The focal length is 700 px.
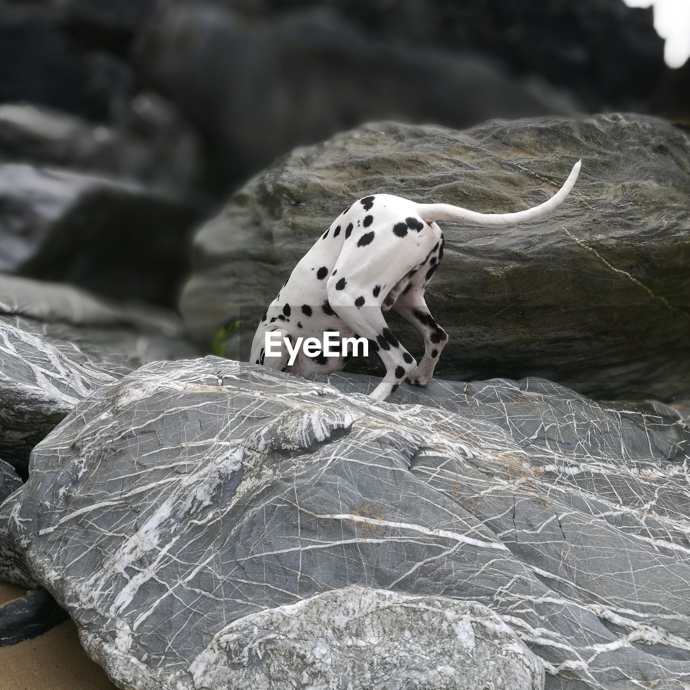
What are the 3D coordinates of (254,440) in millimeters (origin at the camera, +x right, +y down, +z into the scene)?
(-383, 404, 2967)

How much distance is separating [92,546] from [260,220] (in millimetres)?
3257

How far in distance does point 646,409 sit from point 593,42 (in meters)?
3.06

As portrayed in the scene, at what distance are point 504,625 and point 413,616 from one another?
312 mm

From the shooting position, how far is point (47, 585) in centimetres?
285

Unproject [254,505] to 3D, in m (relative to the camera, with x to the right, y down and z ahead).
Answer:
(-0.36, 0.63, 2.76)

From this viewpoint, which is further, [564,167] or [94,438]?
[564,167]

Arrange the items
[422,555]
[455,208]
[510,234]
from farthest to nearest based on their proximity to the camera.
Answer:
1. [510,234]
2. [455,208]
3. [422,555]

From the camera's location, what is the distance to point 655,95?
292 cm

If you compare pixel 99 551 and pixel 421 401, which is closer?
pixel 99 551

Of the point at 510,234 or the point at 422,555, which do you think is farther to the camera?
the point at 510,234

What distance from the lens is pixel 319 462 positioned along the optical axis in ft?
9.41

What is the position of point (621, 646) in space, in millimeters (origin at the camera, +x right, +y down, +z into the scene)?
(1022, 1115, 2594)

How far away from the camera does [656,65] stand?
94.7 inches

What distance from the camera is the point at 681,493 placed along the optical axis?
3.86m

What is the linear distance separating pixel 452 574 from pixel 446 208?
2025 mm

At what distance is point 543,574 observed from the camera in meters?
2.78

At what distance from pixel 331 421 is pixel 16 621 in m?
1.65

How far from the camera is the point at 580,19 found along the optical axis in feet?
7.02

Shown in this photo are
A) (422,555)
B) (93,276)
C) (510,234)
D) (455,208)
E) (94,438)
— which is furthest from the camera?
(510,234)

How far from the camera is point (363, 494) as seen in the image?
2.78 meters

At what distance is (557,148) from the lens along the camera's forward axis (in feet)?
17.7

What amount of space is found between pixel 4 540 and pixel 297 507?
1553 millimetres
